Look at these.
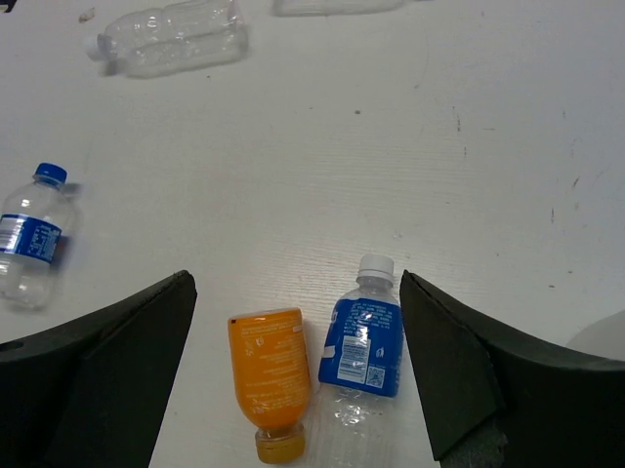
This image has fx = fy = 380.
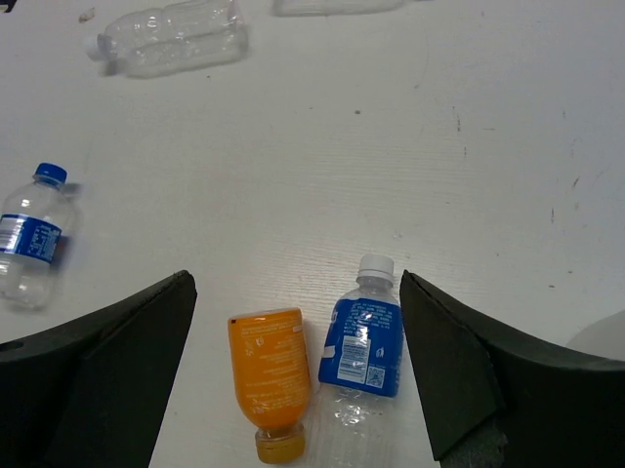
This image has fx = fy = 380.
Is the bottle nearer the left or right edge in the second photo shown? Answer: left
